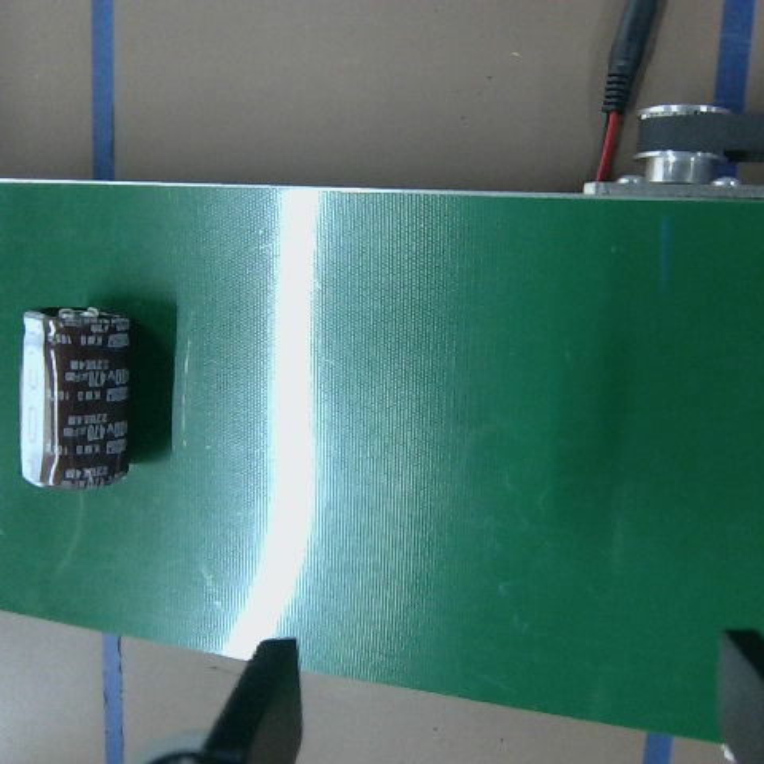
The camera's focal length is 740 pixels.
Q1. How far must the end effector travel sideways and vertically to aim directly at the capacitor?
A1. Left by 124 millimetres, then up by 63 millimetres.

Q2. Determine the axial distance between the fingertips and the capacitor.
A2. 66 millimetres.

